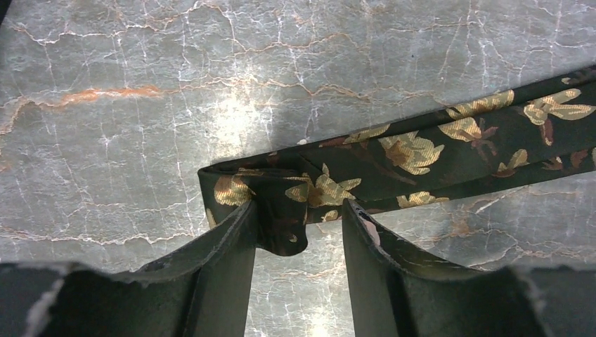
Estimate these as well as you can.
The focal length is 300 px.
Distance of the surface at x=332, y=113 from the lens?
16.3 centimeters from the camera.
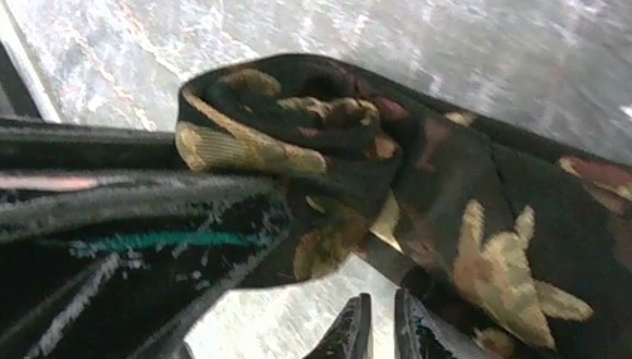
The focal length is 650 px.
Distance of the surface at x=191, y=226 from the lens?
11.0 centimeters from the camera.
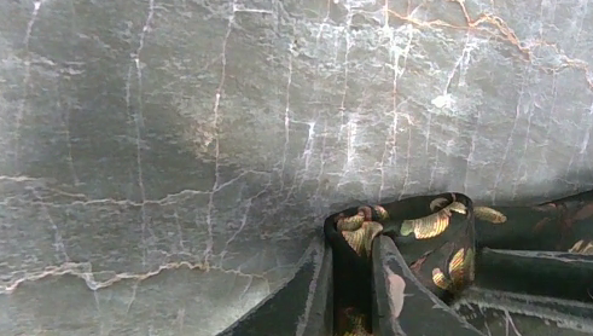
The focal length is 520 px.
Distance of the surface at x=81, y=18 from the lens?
11.3 centimeters from the camera.
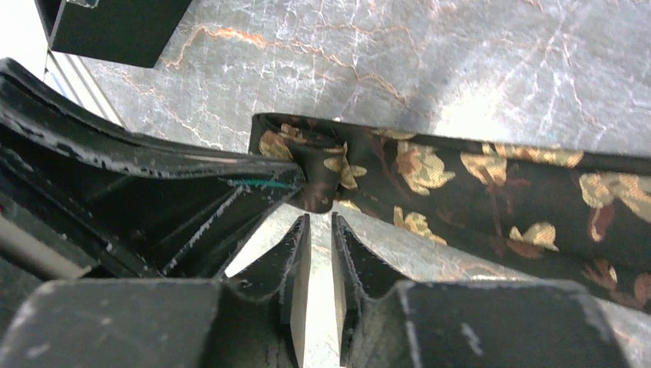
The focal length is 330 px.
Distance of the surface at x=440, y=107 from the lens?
15.7 centimeters from the camera.
